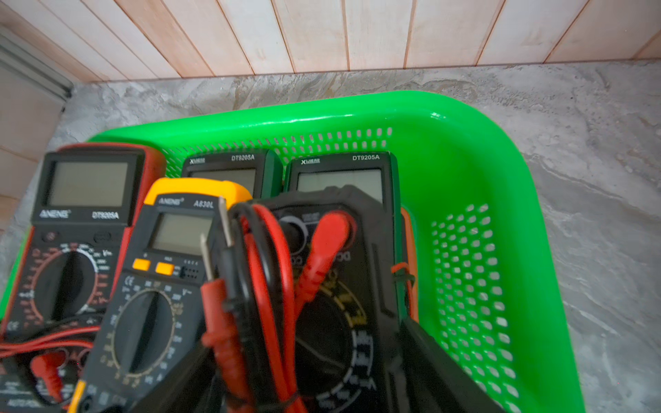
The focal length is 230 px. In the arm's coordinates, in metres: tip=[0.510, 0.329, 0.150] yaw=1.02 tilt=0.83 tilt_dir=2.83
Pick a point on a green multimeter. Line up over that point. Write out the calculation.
Green multimeter: at (363, 169)
Going straight down, the gripper lands at: (353, 311)
Offset right in the image ≈ 0.020 m
Offset up in the image ≈ 0.095 m
Image right, in the arm's axes = (cos(yaw), sin(yaw)) = (cos(1.02), sin(1.02)) = (0.523, 0.852)
Image up, in the arm's axes = (-sin(yaw), cos(yaw)) = (-0.852, 0.523)
Move = offset right · image right + offset up · image up = 0.020 · (0.523, 0.852) + 0.095 · (-0.852, 0.523) = (-0.070, 0.067) m
Target = tip + move = (0.510, 0.329) + (-0.070, 0.067) = (0.440, 0.396) m
Distance to move = √((-0.070)² + 0.067²) = 0.097 m
Lined up before moving (within 0.02 m)? 0.097 ≥ 0.02, so no
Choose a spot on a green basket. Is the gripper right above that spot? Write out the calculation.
Green basket: at (492, 313)
Going straight down, the gripper lands at: (353, 311)
Offset right in the image ≈ 0.087 m
Offset up in the image ≈ 0.005 m
Image right, in the arm's axes = (cos(yaw), sin(yaw)) = (cos(1.02), sin(1.02)) = (0.523, 0.852)
Image up, in the arm's axes = (-sin(yaw), cos(yaw)) = (-0.852, 0.523)
Move = offset right · image right + offset up · image up = 0.087 · (0.523, 0.852) + 0.005 · (-0.852, 0.523) = (0.041, 0.077) m
Target = tip + move = (0.510, 0.329) + (0.041, 0.077) = (0.551, 0.406) m
Distance to move = √(0.041² + 0.077²) = 0.087 m
Lined up (within 0.02 m)? 0.087 ≥ 0.02, so no
